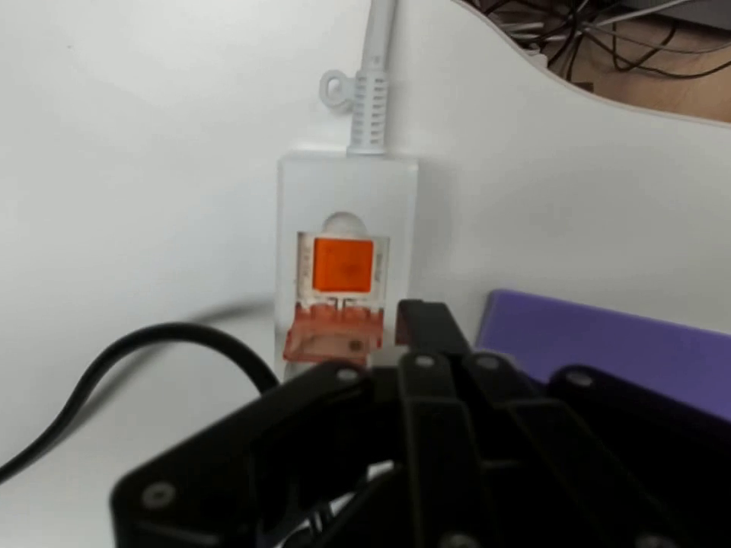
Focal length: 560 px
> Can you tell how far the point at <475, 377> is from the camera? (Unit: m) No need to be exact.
~0.12m.
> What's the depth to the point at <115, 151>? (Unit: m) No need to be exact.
~0.23m.
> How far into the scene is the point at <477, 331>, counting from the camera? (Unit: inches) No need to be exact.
~10in.
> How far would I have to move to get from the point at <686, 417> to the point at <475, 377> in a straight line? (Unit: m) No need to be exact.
~0.04m.
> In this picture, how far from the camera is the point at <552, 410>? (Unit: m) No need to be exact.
~0.10m.
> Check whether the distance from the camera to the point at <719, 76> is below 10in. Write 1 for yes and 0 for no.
0
